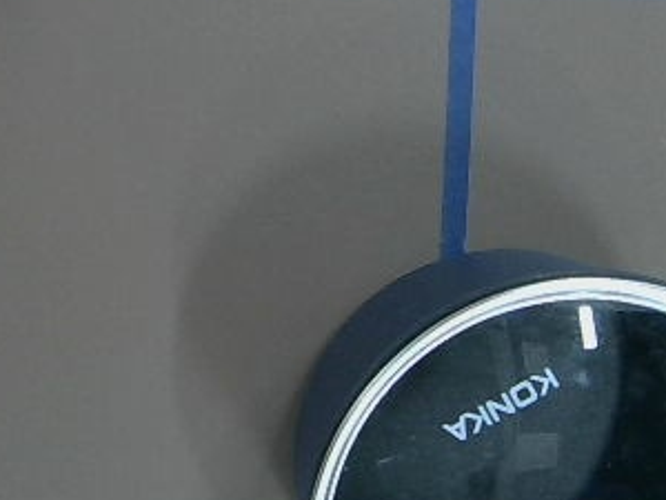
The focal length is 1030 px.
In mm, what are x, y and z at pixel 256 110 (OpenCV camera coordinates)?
(-30, -54, 398)

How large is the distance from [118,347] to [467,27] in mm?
186

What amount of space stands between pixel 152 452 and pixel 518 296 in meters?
0.166

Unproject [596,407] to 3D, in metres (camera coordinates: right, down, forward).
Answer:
(0.103, 0.061, 0.430)

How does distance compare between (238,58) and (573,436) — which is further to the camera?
(573,436)

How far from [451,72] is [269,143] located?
0.077m

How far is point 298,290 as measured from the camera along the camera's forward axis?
1.349ft

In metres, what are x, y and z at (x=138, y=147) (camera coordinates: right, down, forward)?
(-0.075, -0.039, 0.394)

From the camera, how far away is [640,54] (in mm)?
416

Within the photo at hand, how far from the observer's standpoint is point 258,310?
1.346ft

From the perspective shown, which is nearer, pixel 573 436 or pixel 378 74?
pixel 378 74

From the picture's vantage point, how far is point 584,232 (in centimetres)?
42.4

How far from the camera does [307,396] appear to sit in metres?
0.414

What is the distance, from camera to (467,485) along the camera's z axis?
1.400 feet

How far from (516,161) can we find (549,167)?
1.4 centimetres

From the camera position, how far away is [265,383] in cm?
41.5

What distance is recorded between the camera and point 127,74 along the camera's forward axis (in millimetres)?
389

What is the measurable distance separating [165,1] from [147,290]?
0.371 ft

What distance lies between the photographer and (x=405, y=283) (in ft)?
1.329

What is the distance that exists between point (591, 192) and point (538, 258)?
1.82 inches
